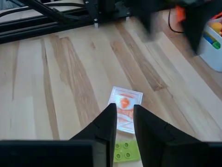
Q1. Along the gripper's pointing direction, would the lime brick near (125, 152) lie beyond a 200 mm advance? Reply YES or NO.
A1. NO.

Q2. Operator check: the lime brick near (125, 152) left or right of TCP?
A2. From the hand's current position, the lime brick near (125, 152) is to the right.

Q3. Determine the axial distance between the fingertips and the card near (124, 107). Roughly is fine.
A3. Counting only the direction the gripper points, the card near (124, 107) is ahead of the jaw tips by 0.17 m.

